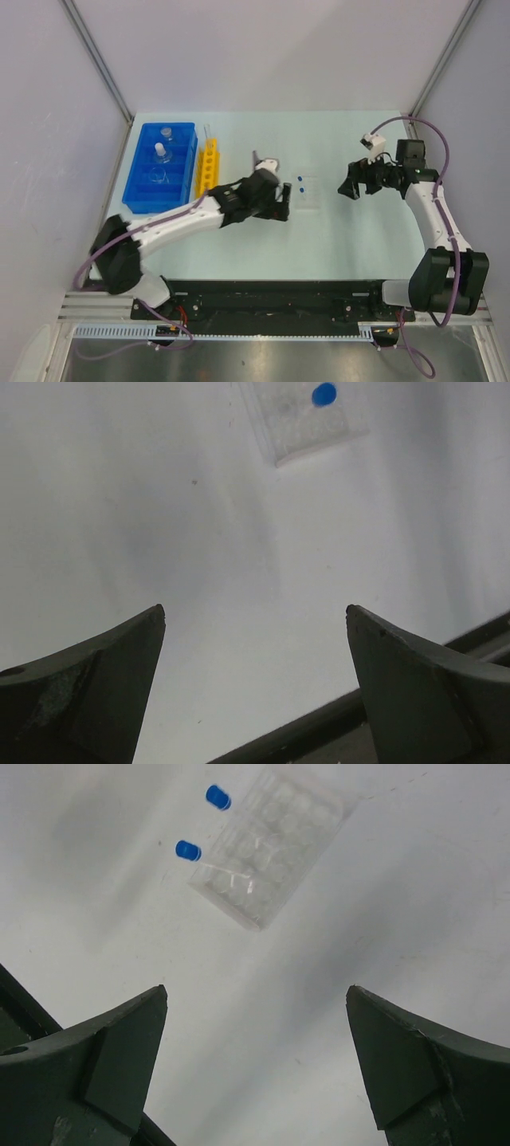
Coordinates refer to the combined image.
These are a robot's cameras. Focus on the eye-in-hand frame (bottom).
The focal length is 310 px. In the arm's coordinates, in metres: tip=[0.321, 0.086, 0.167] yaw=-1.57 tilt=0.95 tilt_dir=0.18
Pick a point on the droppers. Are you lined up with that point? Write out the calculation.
Droppers: at (189, 848)
Where the gripper would land if lowered vertically: (298, 980)
Offset right in the picture ≈ -0.069 m
Offset up in the picture ≈ 0.102 m
Picture right, in the arm's axes = (cos(yaw), sin(yaw)) = (cos(-1.57), sin(-1.57)) = (0.001, -1.000)
Picture up, in the arm's axes = (-sin(yaw), cos(yaw)) = (1.000, 0.001)
Move = offset right × picture right + offset up × picture up = -0.069 × (0.001, -1.000) + 0.102 × (1.000, 0.001) = (0.102, 0.069) m
Goal = tip + move = (0.321, 0.086) + (0.102, 0.069) = (0.423, 0.155) m
Distance to move = √(0.102² + 0.069²) = 0.123 m
Lined up (within 0.02 m)? 0.123 ≥ 0.02, so no
